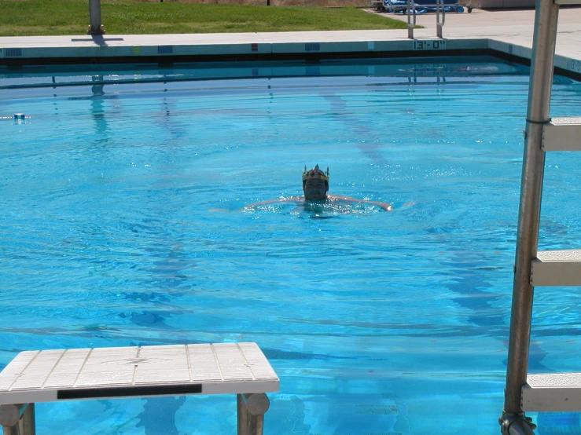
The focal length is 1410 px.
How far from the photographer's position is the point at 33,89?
74.5 feet

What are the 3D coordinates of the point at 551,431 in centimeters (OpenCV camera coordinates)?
(104, 85, 561)

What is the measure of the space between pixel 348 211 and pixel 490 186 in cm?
197

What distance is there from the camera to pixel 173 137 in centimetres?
1699

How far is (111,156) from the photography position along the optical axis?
1545 cm

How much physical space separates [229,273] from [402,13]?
30.5 meters

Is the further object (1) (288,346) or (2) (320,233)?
(2) (320,233)

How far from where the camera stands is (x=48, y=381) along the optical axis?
11.9 ft

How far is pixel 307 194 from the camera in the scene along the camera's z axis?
11.6 meters

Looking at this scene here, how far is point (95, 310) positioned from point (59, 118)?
11003 millimetres

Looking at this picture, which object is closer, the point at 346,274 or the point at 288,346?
the point at 288,346

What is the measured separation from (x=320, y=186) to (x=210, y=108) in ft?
29.4

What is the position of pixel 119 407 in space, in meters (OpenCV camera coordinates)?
(-0.73, 0.81, 6.06)

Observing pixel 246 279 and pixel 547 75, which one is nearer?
pixel 547 75

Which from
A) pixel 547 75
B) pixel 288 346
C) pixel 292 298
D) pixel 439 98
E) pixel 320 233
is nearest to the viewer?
pixel 547 75

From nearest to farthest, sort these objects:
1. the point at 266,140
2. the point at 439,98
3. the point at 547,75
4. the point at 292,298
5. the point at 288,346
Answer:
the point at 547,75, the point at 288,346, the point at 292,298, the point at 266,140, the point at 439,98

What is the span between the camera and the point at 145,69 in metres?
25.6

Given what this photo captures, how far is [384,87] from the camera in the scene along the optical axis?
22.7m

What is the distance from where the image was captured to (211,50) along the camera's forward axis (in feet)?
84.0

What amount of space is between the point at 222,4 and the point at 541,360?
35889 millimetres

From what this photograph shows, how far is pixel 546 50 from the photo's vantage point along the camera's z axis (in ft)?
11.8

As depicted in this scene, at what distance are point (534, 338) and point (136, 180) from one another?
706cm

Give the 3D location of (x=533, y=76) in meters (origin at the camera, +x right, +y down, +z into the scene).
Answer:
(0.63, -0.37, 3.67)
